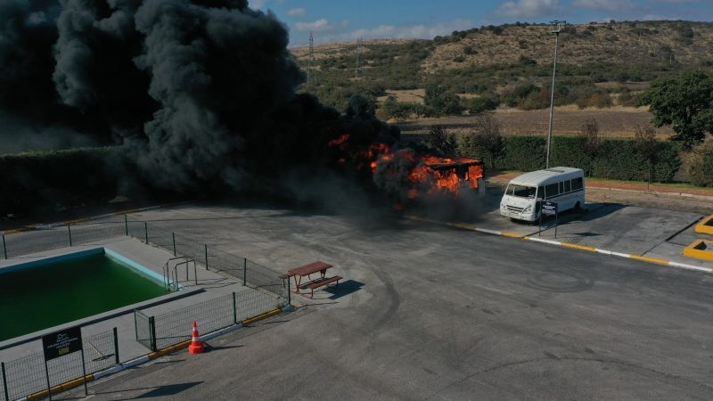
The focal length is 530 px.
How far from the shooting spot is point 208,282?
1495 centimetres

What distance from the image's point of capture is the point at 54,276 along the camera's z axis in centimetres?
1703

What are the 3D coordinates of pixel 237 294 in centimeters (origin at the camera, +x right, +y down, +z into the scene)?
(-314, 248, 1408)

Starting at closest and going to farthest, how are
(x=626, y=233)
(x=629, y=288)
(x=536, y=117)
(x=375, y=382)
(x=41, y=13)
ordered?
(x=375, y=382)
(x=629, y=288)
(x=626, y=233)
(x=41, y=13)
(x=536, y=117)

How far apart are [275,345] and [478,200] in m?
14.2

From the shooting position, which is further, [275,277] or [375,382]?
[275,277]

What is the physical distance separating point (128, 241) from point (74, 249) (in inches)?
69.3

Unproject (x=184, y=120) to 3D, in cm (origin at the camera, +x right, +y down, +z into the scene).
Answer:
(-753, -348, 2333)

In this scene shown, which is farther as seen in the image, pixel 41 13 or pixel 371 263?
pixel 41 13

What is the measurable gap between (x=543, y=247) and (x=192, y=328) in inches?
477

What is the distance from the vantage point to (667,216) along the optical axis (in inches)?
875

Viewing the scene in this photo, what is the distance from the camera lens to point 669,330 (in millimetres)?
11969

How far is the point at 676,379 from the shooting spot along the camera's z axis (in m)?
9.95

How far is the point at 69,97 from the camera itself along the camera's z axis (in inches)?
1027

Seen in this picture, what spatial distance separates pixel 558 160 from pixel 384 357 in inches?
975

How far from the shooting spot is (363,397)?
9.41m

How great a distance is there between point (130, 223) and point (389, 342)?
48.6ft

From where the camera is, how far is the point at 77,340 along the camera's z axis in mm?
9320

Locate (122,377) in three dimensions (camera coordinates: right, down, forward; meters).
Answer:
(-4.46, 3.37, 10.19)

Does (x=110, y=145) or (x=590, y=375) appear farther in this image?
(x=110, y=145)

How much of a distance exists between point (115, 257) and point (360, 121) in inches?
461

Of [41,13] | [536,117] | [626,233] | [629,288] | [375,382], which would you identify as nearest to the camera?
[375,382]

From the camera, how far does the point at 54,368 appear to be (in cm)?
1043
